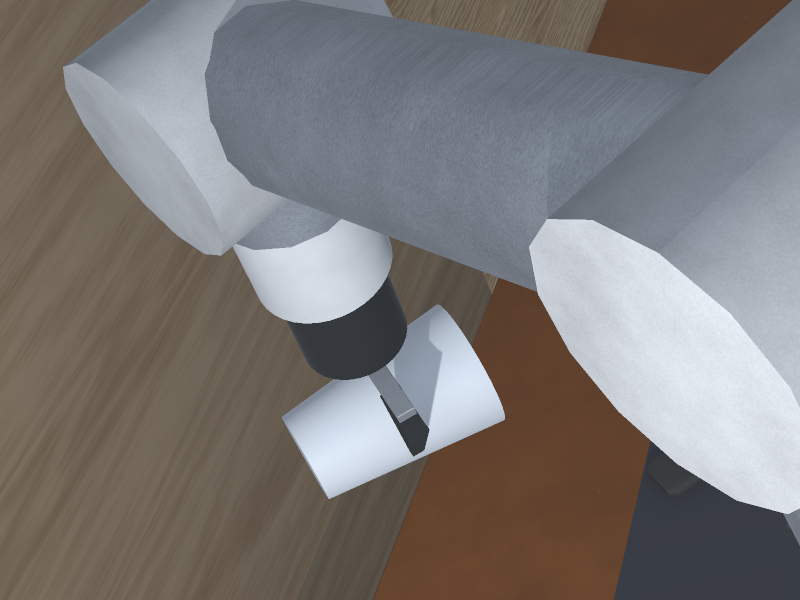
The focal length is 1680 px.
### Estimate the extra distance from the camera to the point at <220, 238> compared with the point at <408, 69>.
by 13.7 cm

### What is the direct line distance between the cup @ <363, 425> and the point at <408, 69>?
~37.2 cm

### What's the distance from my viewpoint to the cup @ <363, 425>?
I'd estimate 94.6 cm.

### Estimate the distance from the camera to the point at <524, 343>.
It's roughly 122.0 cm from the lens.

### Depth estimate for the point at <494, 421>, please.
Around 97.1 cm.

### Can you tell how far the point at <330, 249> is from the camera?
That's 81.9 cm.

